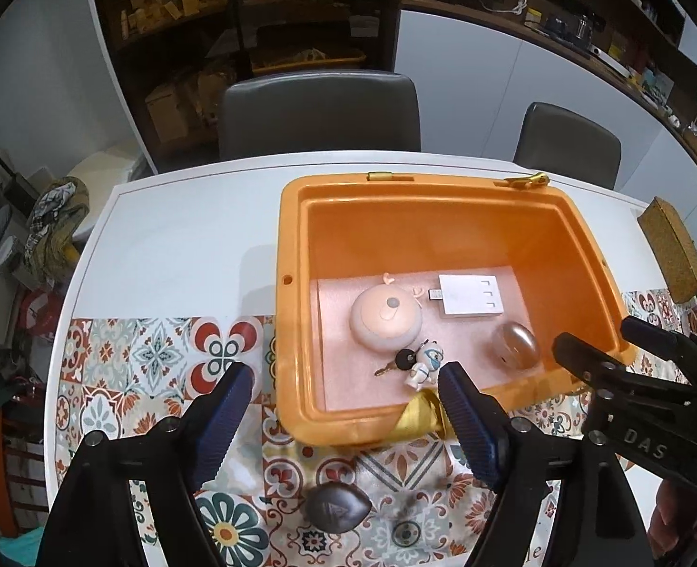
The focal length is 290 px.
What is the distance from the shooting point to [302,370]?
0.514ft

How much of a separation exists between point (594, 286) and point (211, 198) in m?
0.514

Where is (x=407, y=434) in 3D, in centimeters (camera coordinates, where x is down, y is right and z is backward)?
(7.8, 3.1, -13.5)

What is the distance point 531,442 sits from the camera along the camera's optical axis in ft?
0.208

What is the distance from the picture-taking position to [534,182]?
220 mm

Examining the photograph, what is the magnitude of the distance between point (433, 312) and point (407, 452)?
0.155 meters

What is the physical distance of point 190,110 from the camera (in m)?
0.816

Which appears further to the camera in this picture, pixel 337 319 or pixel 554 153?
pixel 554 153

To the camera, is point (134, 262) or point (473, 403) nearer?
point (473, 403)

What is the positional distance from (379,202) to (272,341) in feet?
0.603

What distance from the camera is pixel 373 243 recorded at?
282 mm

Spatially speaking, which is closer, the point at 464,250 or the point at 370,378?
the point at 370,378

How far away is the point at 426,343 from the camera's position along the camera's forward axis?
0.907 feet

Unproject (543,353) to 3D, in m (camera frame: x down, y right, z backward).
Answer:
(0.082, 0.232, -0.285)

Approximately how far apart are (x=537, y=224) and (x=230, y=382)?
323 mm

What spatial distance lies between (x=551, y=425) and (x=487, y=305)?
0.176 meters

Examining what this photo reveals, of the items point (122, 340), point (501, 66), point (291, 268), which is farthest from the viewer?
point (501, 66)

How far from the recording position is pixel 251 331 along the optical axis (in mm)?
312

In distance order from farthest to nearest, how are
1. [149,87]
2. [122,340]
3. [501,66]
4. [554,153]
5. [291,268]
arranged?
1. [149,87]
2. [501,66]
3. [554,153]
4. [122,340]
5. [291,268]

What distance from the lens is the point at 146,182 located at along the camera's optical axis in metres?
0.442

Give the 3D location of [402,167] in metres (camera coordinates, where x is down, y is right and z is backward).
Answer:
(-0.194, 0.090, -0.457)

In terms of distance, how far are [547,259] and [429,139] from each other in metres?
0.744

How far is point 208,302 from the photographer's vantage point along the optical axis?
1.073 feet
